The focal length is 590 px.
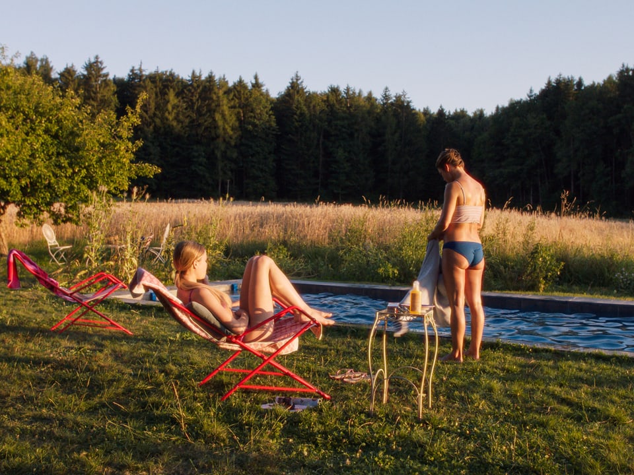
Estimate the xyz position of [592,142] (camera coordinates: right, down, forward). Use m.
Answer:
(18.44, -6.38, 39.72)

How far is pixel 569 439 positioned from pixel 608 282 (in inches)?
288

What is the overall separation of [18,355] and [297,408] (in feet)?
8.00

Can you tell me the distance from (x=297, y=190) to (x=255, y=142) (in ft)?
17.3

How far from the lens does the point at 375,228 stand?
11.6 meters

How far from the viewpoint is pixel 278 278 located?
4.16m

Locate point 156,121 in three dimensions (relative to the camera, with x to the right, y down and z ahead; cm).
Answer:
(-1225, -883, 4522)

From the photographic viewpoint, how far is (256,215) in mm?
13656

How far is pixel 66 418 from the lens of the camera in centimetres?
324

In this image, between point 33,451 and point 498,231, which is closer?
point 33,451

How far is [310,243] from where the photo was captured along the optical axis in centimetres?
1173

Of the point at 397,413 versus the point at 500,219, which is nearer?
the point at 397,413

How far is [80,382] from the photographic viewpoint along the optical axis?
390 cm

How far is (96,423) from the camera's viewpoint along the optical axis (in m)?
3.16

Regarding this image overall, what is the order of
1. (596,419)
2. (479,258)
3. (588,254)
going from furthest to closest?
(588,254)
(479,258)
(596,419)

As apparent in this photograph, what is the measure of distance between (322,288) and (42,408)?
5327mm

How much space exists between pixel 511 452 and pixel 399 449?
1.71 ft

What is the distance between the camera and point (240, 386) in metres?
3.76

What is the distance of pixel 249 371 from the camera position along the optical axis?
13.5 ft

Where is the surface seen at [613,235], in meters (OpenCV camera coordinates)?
(5.53, -0.03, 11.07)

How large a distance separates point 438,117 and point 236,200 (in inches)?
787

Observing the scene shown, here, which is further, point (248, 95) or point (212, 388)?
point (248, 95)

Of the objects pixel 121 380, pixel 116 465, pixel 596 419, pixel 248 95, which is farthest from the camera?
pixel 248 95
